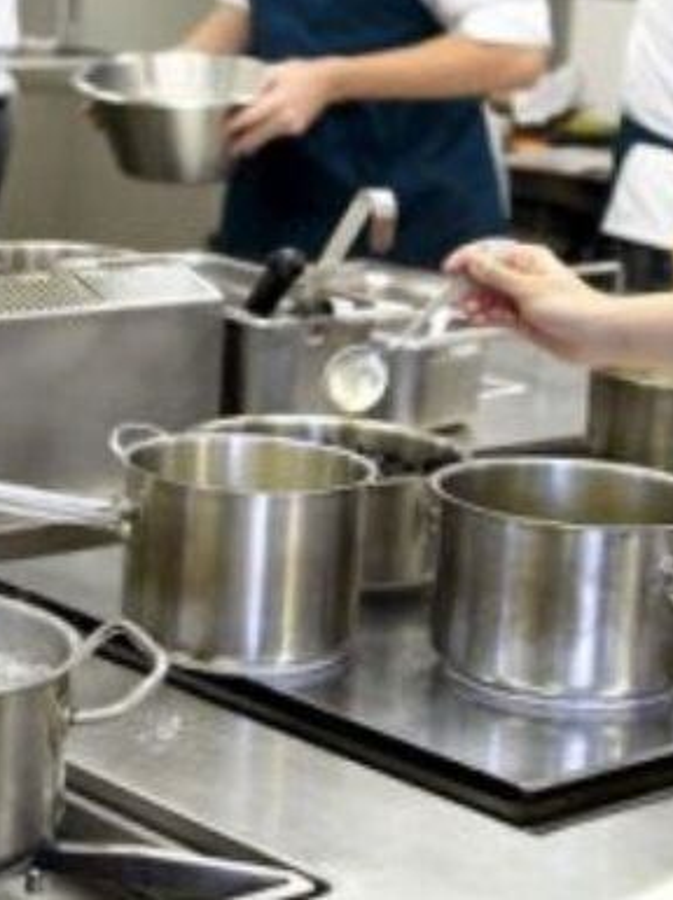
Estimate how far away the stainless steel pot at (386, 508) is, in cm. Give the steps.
Edge pixels: (197, 428), (432, 488)
Physical span ~ 15.1 cm
Span in pixels = sqrt((432 - 197)**2 + (488 - 428)**2) = 243 px
Focal length ~ 2600 px
Distance = focal length * physical span / span in pixels = 2600 * 15.1 / 243 = 161.6 cm
